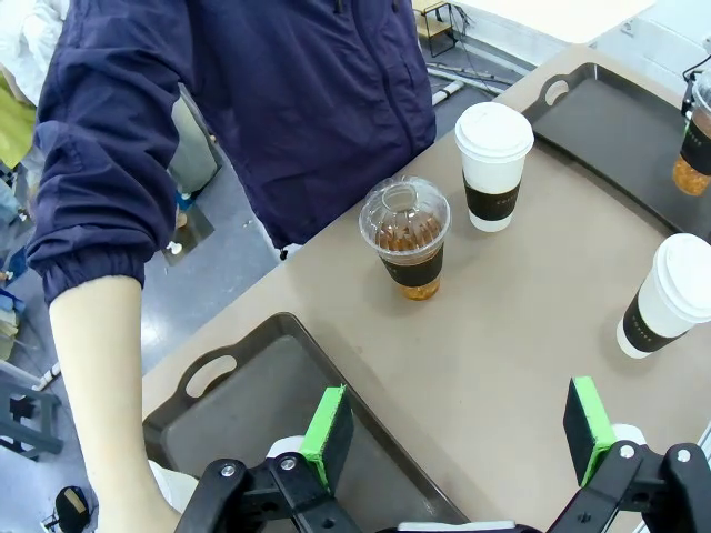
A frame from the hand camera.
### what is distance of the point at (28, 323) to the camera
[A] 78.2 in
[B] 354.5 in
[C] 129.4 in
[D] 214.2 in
[A] 78.2 in

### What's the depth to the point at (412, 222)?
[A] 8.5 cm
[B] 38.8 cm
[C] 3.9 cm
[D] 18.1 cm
[B] 38.8 cm

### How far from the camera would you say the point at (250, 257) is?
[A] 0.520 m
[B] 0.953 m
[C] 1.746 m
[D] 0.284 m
[C] 1.746 m

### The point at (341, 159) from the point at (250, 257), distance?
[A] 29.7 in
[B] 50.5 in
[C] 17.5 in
[B] 50.5 in

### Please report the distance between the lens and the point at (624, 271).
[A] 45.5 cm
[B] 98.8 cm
[A] 45.5 cm

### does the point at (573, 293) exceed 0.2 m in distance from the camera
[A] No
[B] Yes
[B] Yes

